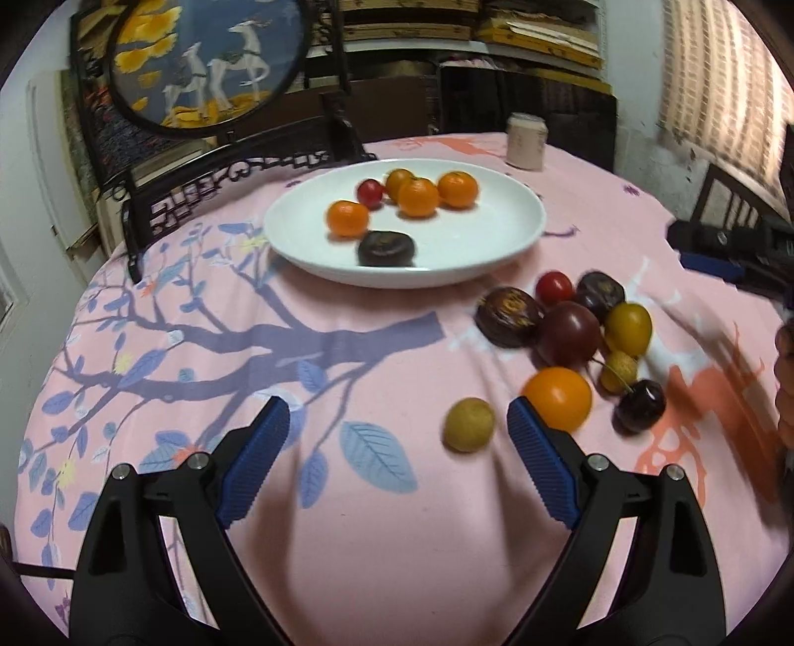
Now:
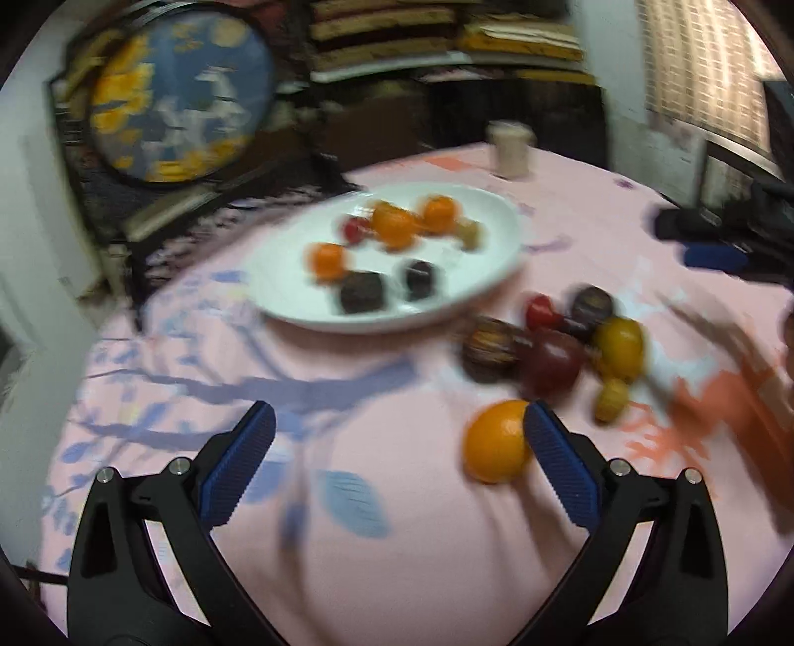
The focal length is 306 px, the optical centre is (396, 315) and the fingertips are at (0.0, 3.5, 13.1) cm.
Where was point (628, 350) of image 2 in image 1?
[637, 331]
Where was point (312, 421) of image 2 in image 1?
[331, 372]
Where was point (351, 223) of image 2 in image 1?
[372, 186]
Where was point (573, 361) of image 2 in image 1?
[592, 334]
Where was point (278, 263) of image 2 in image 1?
[295, 215]
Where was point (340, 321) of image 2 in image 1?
[363, 272]
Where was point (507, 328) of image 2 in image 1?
[528, 297]
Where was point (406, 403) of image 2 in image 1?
[429, 360]
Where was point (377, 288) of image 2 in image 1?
[399, 247]
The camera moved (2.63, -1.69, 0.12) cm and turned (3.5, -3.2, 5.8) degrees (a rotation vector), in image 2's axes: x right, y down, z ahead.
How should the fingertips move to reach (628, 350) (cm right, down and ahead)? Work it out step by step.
In image 1: (637, 331)
Lens distortion: too large to triangulate
Estimated depth ≈ 13.2 cm
Right of the camera ≈ 12.7 cm
Down from the camera ≈ 1.9 cm
From the fingertips = (right, down, depth) - fingertips = (12.7, 1.9, 13.2) - (0.0, 3.5, 13.1) = (12.7, -1.6, 0.1) cm
Is that point where the fingertips would close? no
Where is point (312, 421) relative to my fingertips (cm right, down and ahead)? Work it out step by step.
In image 1: (331, 372)
Lens distortion: too large to triangulate
Estimated depth ≈ 16.9 cm
Right of the camera ≈ -5.0 cm
Down from the camera ≈ 6.3 cm
From the fingertips = (right, down, depth) - fingertips = (-5.0, 6.3, 16.9) - (0.0, 3.5, 13.1) = (-5.0, 2.8, 3.8) cm
Is that point where the fingertips would close? no
